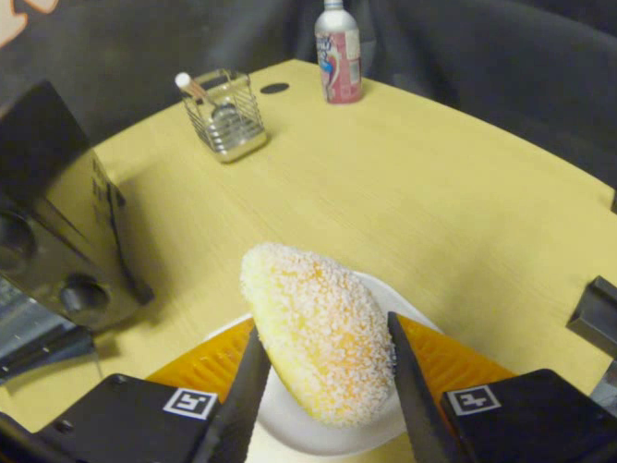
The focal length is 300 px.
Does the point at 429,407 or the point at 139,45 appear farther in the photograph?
the point at 139,45

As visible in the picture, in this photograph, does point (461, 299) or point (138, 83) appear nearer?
point (461, 299)

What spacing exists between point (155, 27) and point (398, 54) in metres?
0.60

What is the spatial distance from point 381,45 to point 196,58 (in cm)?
49.4

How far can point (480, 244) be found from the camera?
0.738 ft

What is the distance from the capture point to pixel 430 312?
194 millimetres

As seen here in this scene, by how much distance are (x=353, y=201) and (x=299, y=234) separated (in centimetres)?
6.3

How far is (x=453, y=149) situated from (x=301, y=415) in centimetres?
34.4

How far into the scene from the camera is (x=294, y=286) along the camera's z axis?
110 mm

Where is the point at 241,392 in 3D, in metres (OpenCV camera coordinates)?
(-0.022, 0.059, 0.083)

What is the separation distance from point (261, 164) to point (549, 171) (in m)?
0.35

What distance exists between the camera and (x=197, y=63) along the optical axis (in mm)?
504

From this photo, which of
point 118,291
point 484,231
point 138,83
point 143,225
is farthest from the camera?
point 138,83

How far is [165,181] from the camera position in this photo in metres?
0.34

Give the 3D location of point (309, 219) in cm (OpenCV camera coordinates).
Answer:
(0.1, -1.2, 27.0)

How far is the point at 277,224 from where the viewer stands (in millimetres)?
271

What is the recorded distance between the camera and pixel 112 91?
17.24 inches

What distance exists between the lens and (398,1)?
0.51 metres

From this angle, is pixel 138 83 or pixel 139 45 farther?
pixel 138 83

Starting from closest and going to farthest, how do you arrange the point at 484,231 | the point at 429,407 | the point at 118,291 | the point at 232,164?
the point at 429,407, the point at 118,291, the point at 484,231, the point at 232,164

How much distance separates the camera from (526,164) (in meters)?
0.29

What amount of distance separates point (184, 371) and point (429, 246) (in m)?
0.21

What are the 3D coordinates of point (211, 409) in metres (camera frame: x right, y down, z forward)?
(-0.027, 0.056, 0.066)
